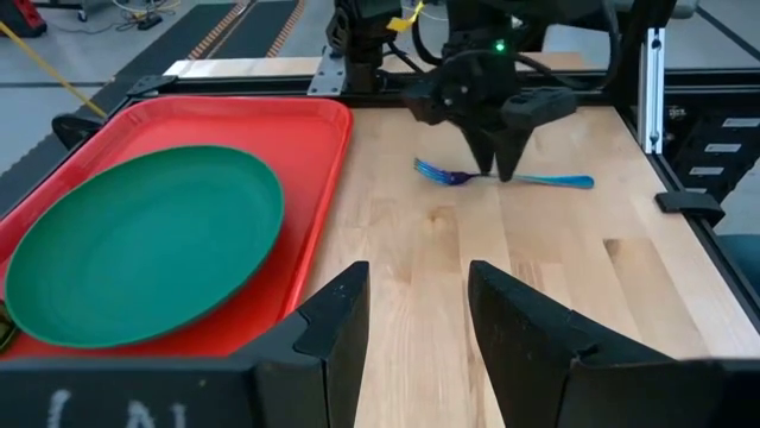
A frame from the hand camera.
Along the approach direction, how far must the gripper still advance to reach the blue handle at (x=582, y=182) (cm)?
32 cm.

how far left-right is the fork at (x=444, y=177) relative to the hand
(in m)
Right 0.06 m.

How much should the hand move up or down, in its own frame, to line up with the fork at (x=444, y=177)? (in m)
Down 0.05 m.

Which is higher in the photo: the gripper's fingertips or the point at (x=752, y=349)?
The gripper's fingertips.

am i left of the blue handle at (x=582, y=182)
Yes.

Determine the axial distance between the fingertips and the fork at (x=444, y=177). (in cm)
34 cm.

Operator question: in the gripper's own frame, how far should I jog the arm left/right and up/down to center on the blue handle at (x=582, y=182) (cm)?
Right 21 cm, down 5 cm.

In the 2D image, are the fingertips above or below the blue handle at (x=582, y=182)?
Below.

